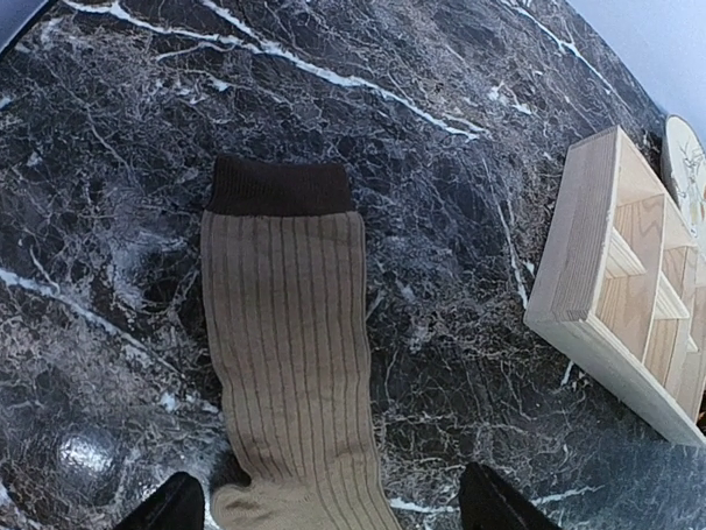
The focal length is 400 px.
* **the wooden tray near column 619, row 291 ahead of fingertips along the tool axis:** 0.164 m
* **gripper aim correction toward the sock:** 0.023 m to the left, 0.032 m up
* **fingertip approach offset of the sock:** 0.120 m
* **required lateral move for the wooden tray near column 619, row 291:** right
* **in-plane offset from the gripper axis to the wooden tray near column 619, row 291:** 0.225 m to the right, 0.022 m down
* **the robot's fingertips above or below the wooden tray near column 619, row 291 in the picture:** below
